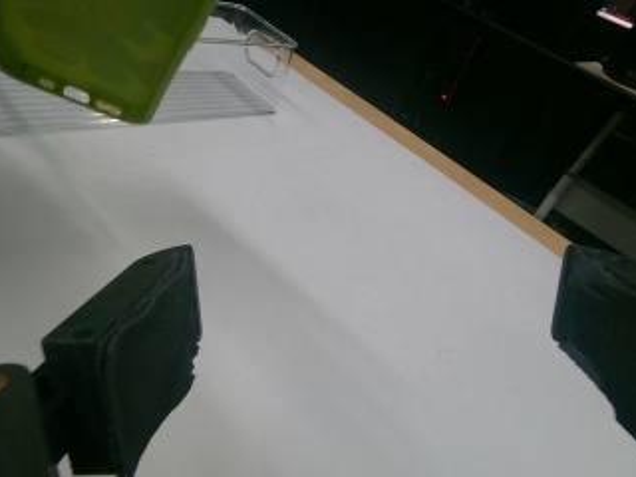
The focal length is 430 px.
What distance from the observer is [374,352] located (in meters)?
0.252

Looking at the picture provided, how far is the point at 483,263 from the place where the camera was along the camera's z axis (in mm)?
361

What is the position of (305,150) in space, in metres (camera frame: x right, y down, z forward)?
(-0.012, -0.084, 0.414)

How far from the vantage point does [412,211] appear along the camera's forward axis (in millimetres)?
388

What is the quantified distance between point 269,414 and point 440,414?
0.313 ft

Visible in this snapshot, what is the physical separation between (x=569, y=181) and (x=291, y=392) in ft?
5.286

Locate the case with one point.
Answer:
(90, 50)

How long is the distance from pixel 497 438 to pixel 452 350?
0.057m

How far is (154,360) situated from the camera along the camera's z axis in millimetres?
73

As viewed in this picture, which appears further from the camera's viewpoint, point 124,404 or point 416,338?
point 416,338

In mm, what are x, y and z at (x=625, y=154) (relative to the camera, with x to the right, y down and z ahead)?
(1061, -292, 1434)

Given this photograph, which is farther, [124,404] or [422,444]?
[422,444]

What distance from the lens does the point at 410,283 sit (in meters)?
0.311

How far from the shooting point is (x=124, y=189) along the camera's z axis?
29.3 centimetres

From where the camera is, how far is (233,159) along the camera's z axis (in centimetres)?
36.1

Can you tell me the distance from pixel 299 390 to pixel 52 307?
12.7cm

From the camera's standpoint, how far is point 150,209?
11.24 inches

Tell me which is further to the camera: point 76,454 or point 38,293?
point 38,293
